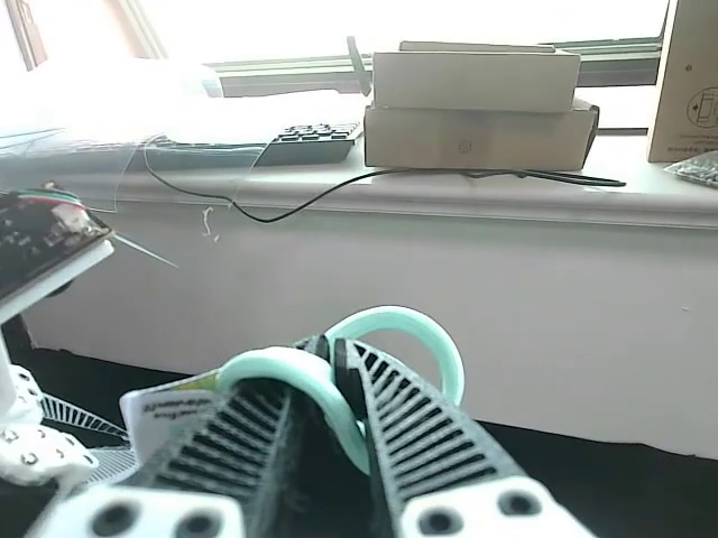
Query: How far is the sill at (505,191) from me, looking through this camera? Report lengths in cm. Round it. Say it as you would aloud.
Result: thirty-five centimetres
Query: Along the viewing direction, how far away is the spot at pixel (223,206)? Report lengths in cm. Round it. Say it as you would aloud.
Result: forty-two centimetres
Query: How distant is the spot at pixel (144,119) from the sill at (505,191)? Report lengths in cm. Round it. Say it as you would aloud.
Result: thirty-five centimetres
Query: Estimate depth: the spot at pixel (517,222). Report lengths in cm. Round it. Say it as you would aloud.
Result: thirty-six centimetres
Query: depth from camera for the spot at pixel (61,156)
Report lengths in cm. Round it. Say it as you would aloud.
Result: forty-four centimetres
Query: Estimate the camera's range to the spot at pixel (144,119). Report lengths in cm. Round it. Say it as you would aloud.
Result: forty-eight centimetres
